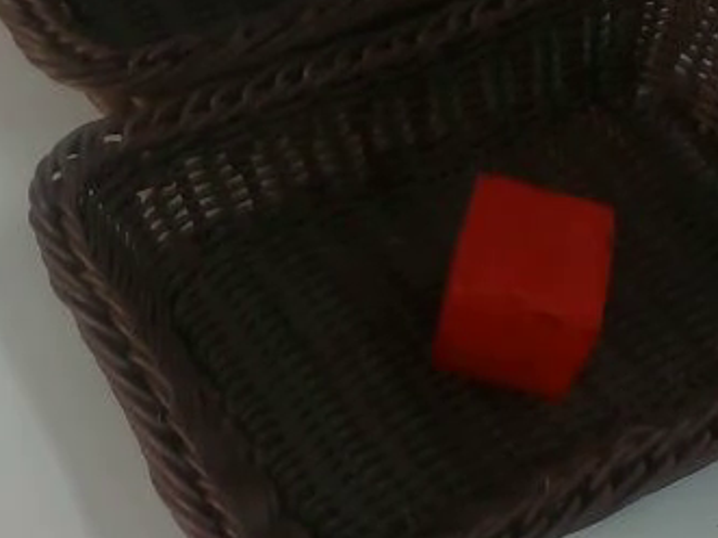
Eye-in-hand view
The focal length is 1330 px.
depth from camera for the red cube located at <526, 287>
16.6 inches
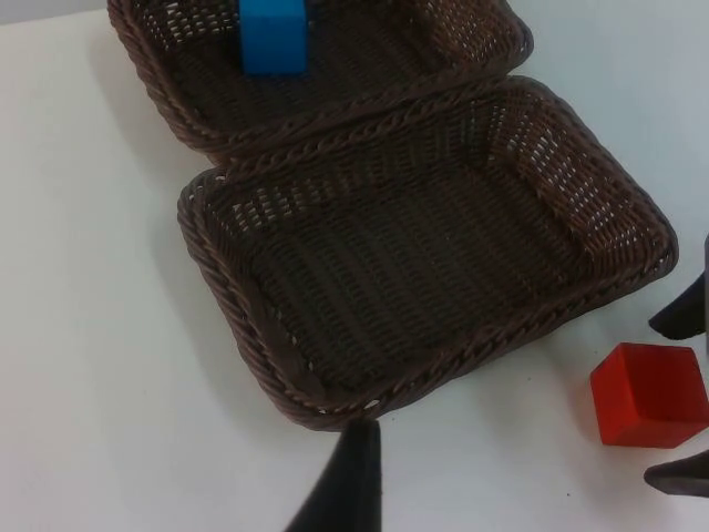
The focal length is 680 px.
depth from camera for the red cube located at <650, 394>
16.0 inches
